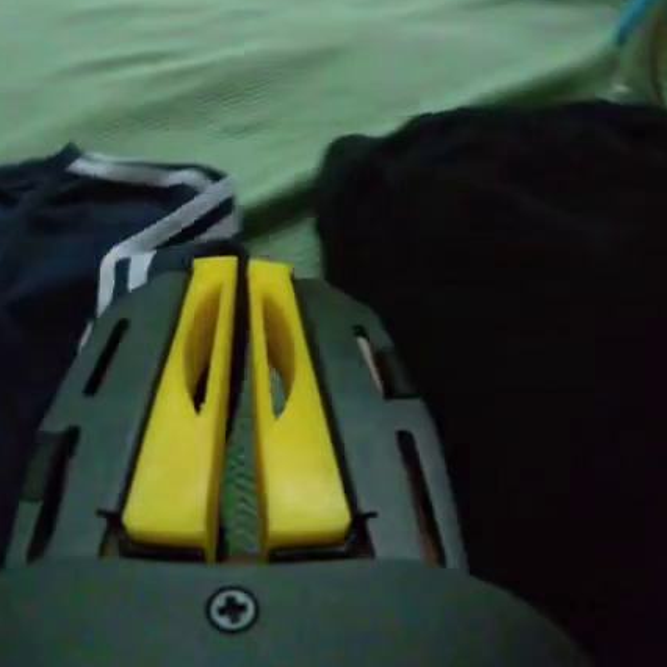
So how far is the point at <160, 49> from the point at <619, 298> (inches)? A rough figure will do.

18 inches

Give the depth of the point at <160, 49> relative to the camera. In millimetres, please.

366 millimetres

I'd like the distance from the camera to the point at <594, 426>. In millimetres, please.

181 millimetres

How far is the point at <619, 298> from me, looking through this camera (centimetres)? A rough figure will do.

20 centimetres

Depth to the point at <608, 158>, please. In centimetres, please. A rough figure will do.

23 centimetres

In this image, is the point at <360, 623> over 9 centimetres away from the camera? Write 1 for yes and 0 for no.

0

